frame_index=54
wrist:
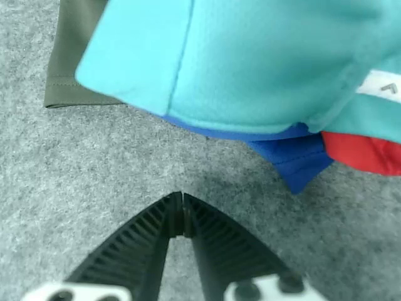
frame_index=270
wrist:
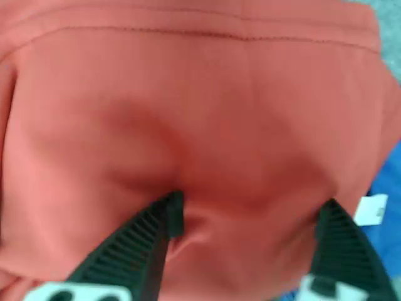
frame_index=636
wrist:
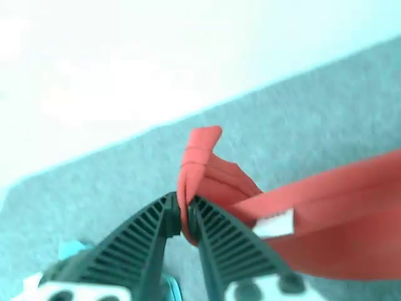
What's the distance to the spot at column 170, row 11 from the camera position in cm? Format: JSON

{"answer_cm": 41.8}

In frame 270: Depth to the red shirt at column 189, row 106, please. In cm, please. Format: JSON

{"answer_cm": 12.3}

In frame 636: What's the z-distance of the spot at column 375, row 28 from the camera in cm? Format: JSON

{"answer_cm": 46.5}

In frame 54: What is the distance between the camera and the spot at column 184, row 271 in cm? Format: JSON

{"answer_cm": 14.4}

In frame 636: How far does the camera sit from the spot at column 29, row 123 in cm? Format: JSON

{"answer_cm": 53.3}

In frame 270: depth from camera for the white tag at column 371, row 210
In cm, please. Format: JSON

{"answer_cm": 15.8}

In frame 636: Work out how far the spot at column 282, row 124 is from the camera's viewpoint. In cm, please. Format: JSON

{"answer_cm": 45.7}

